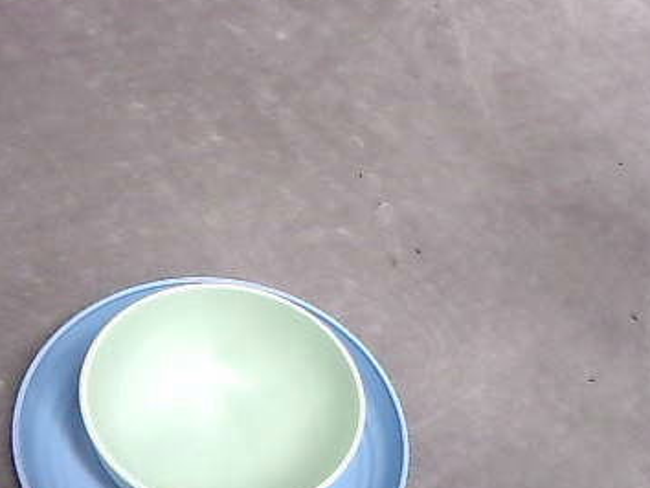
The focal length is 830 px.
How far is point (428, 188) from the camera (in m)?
0.627
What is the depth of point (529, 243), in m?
0.618
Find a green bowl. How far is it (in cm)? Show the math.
Position in the image: (224, 399)
Endpoints: (88, 435), (356, 368)
Span in pixels = sqrt((356 - 88)^2 + (435 - 368)^2) = 276 px
True span ≈ 13.8 cm
Depth = focal length * true span / span in pixels = 830 * 13.8 / 276 = 41.5 cm
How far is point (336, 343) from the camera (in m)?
0.445
